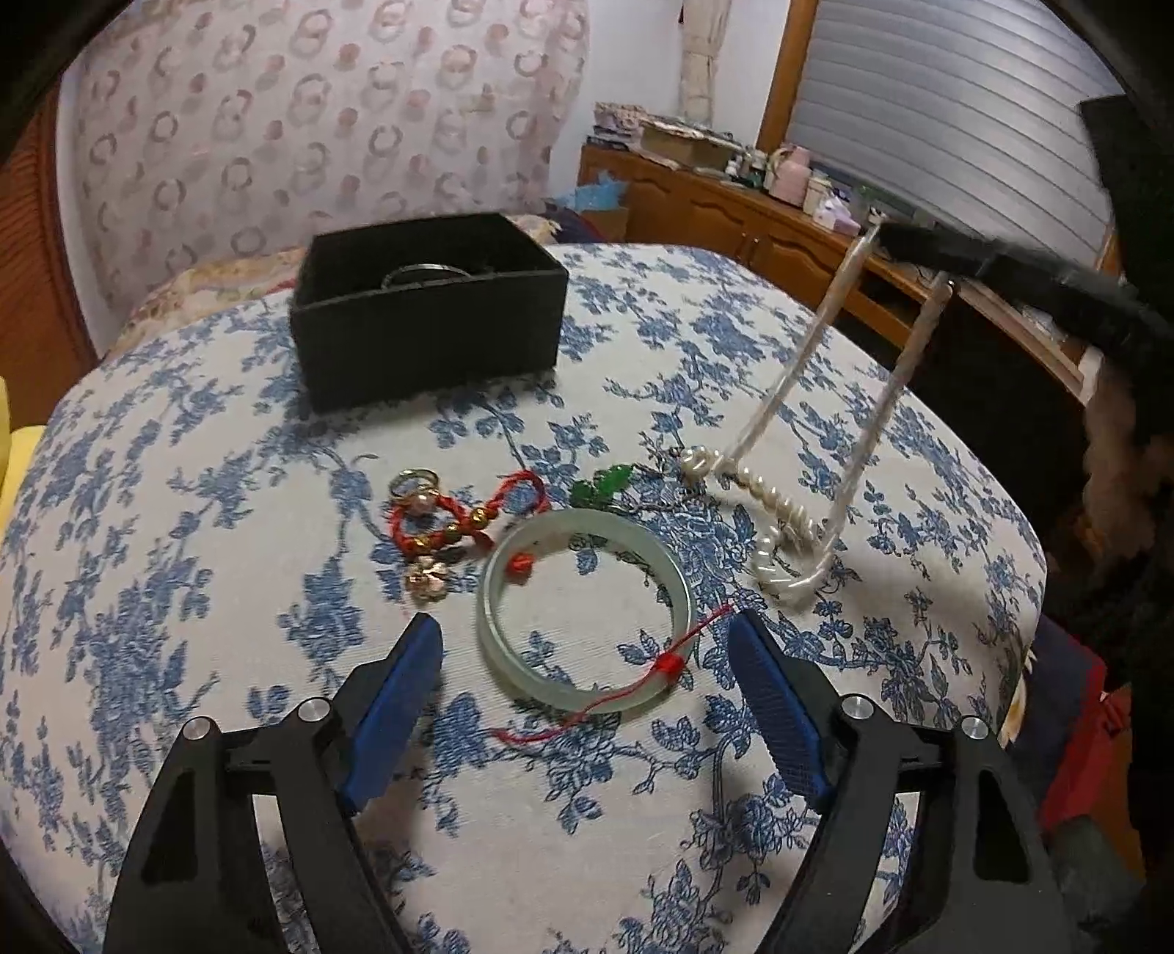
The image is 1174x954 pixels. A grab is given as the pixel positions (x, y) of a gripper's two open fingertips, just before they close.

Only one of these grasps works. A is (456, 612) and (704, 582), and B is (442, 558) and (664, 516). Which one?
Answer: A

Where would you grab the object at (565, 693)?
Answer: [[459, 631], [694, 567]]

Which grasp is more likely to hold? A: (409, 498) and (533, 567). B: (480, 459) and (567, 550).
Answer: B

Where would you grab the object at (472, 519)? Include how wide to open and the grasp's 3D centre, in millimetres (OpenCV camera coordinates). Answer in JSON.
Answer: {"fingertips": [[489, 490], [544, 524]], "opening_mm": 25, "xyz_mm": [-26, 3, 165]}

